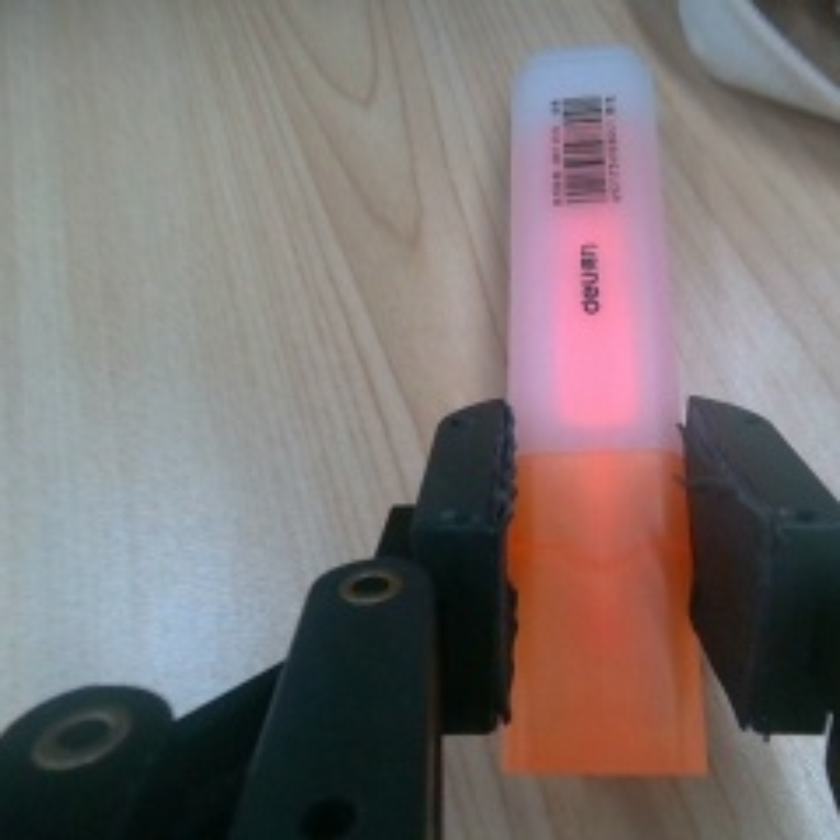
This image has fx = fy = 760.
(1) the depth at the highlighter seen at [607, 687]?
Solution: Somewhere near 3.0 in.
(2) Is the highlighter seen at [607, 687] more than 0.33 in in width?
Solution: Yes.
